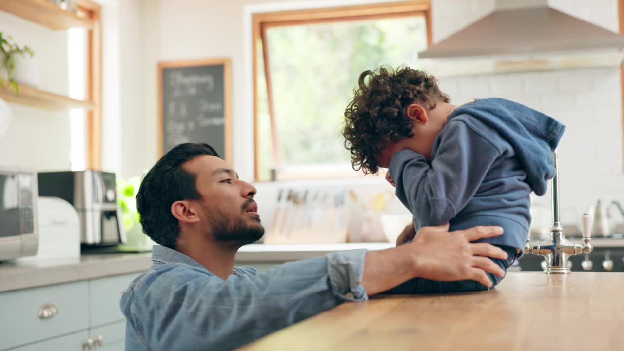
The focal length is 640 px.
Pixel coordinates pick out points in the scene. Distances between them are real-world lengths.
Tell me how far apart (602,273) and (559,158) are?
2538 mm

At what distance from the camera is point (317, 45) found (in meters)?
4.34

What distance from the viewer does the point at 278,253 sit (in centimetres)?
298

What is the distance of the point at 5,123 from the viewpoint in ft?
8.31

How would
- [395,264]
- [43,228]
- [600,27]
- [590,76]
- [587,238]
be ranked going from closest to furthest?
[395,264] < [587,238] < [43,228] < [600,27] < [590,76]

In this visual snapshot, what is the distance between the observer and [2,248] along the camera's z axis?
221 centimetres

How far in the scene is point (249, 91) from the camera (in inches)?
168

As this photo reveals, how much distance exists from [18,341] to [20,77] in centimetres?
166

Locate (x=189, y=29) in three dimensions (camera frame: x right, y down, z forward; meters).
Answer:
(-0.83, -0.99, 4.32)

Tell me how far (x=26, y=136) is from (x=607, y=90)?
3265 millimetres

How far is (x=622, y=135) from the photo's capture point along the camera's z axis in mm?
3652

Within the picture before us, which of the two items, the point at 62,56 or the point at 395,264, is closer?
the point at 395,264

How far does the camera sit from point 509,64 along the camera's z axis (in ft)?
11.2

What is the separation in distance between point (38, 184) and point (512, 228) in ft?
8.89

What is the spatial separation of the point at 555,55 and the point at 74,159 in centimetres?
295

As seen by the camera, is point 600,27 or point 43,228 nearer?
point 43,228

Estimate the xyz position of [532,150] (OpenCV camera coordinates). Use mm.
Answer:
(354, -39, 1019)

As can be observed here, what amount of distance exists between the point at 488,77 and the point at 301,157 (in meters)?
1.35

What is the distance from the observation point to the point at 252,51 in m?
4.30

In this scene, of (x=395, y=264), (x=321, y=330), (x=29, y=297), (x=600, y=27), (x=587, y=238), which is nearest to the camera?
(x=321, y=330)

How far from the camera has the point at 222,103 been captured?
4.24m

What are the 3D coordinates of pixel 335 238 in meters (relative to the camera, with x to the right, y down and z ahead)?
(0.14, 0.36, 3.64)

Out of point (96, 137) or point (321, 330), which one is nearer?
point (321, 330)
